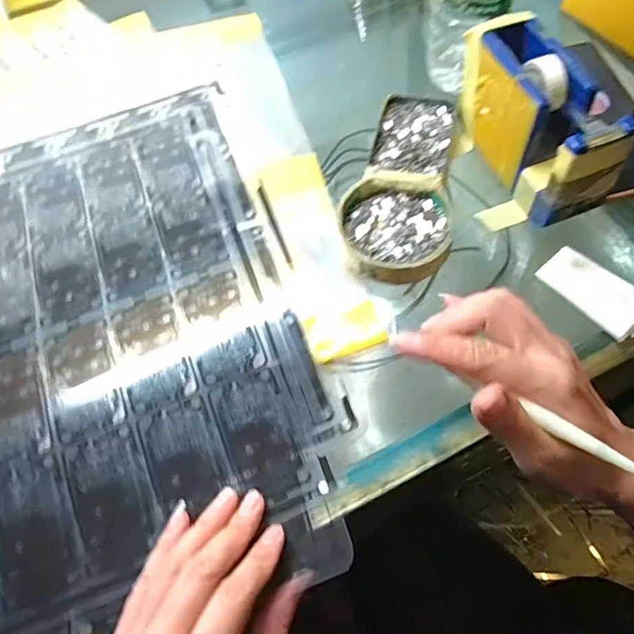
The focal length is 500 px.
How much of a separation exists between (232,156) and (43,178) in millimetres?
151

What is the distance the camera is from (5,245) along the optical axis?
0.392 meters

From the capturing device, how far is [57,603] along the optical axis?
28.3 cm

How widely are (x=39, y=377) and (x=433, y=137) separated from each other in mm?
326

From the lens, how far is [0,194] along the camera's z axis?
421mm

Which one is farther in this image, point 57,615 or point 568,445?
point 57,615

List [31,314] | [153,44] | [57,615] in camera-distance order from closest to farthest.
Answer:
[57,615]
[31,314]
[153,44]

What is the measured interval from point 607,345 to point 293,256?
0.710ft

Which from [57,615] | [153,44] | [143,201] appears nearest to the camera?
[57,615]

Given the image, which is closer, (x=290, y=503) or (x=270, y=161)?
(x=290, y=503)

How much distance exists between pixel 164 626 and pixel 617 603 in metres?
0.461

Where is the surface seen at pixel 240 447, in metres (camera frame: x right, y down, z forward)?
(-0.044, 0.078, 0.304)

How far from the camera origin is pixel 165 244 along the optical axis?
1.216 feet

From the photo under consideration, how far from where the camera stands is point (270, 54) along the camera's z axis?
0.462 meters

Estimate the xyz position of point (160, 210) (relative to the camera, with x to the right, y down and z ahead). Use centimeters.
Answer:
(-11.5, -7.9, 38.7)

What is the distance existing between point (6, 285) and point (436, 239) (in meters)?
0.302

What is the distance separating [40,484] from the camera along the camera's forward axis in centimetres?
30.6

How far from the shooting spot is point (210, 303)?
341 millimetres

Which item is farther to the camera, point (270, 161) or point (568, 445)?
point (270, 161)

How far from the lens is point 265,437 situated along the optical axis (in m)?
0.305

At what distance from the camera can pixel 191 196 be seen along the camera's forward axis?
390 millimetres

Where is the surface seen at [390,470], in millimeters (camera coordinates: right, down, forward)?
(44, 90, 292)

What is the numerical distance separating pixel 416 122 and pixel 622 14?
0.216m
